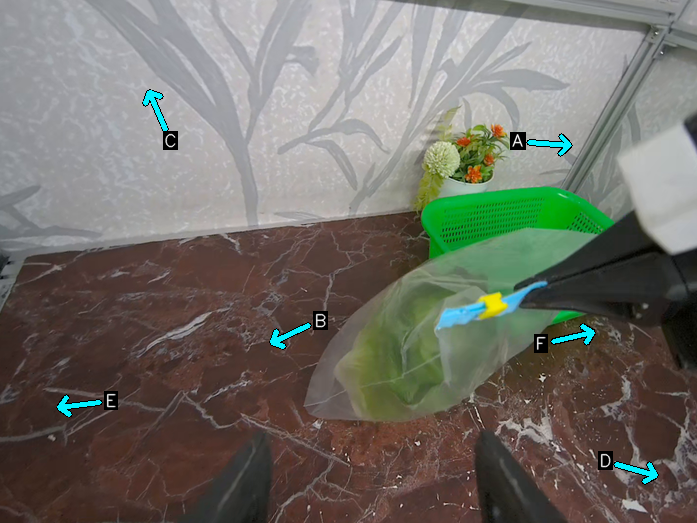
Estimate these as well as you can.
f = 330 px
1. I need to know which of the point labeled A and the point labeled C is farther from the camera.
The point labeled A
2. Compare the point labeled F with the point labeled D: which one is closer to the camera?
The point labeled D
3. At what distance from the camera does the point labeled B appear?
47.7 cm
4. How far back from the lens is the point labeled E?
40.2 cm
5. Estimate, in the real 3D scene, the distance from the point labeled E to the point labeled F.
75.2 cm
